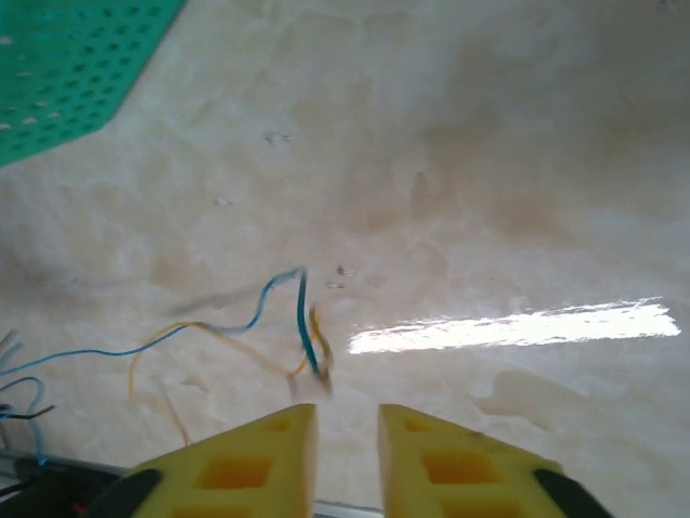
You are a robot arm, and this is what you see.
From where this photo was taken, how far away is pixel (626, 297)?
around 15.4 centimetres
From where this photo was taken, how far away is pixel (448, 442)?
around 7.2 centimetres
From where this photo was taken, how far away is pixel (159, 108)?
around 23.6 centimetres
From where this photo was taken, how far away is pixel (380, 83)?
around 17.4 centimetres
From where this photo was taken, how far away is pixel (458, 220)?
around 17.5 centimetres
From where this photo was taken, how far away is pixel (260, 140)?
around 21.1 centimetres
